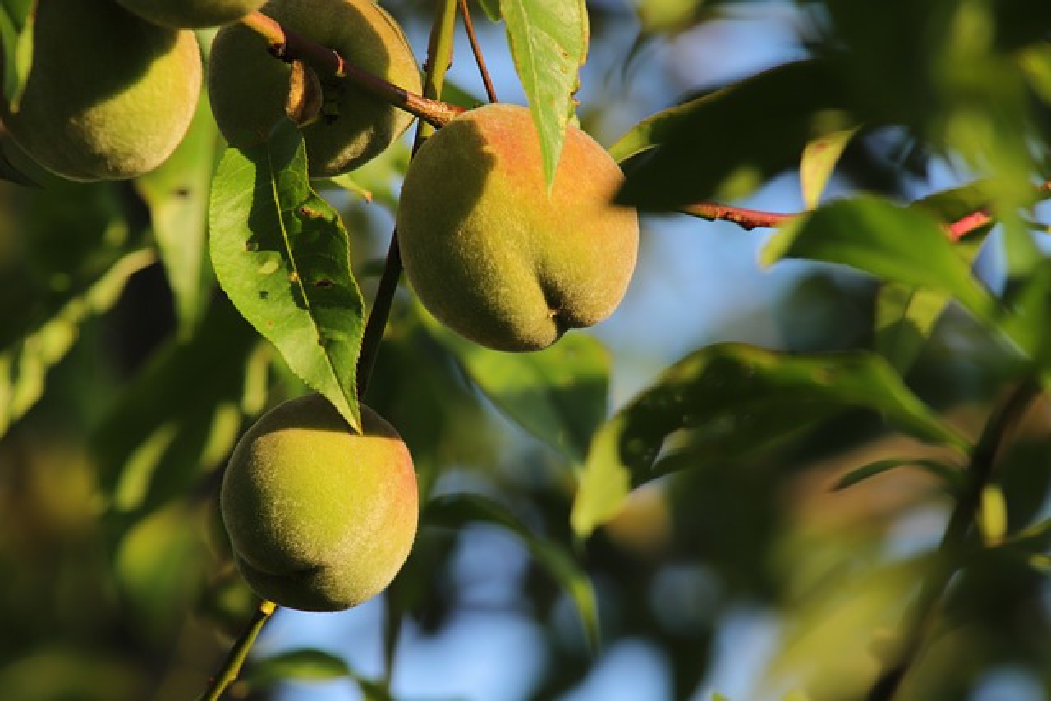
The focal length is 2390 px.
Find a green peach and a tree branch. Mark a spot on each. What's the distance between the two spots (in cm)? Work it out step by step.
Green peach: at (513, 230), depth ≈ 57.9 cm
Tree branch: at (347, 71), depth ≈ 57.4 cm
Gap in the image plane ≈ 5.5 cm
Depth gap = 57.9 − 57.4 = 0.5 cm
Total distance = √(gap in the image plane² + depth gap²) = √(5.5² + 0.5²) = 5.5 cm
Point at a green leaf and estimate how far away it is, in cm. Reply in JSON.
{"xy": [739, 412], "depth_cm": 61.2}
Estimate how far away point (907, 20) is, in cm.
43.0
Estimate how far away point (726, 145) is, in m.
0.475
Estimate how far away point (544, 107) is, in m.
0.563
